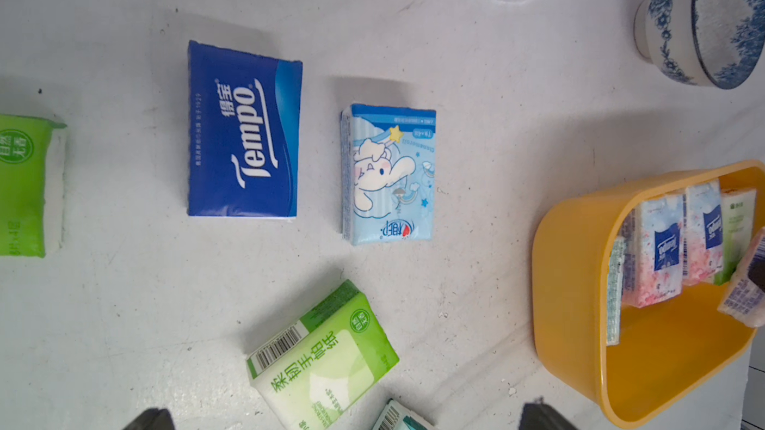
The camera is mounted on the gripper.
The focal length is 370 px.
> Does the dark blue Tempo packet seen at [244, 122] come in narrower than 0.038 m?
no
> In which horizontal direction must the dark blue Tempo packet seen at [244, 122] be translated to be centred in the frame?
right
